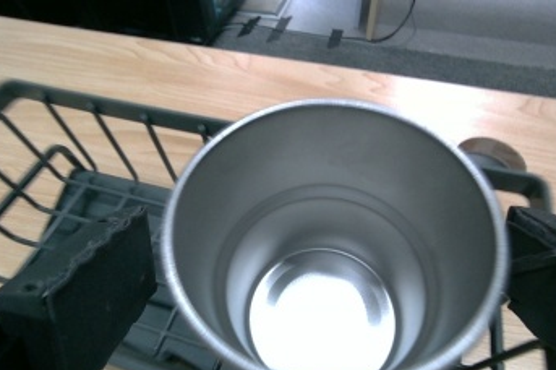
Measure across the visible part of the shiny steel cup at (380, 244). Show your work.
Real size ≈ 7.1 cm
Endpoints: (162, 244), (504, 244)
Apparent size = 504 - 162 = 342 px
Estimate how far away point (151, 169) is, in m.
0.264
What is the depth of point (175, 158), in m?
0.271
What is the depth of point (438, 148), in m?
0.091
